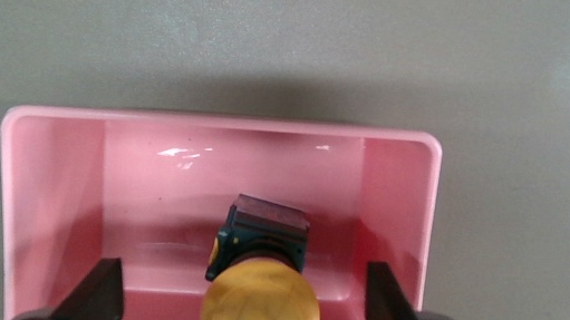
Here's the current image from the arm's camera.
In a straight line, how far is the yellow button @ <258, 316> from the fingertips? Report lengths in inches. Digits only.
1.1
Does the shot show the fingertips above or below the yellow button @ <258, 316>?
above
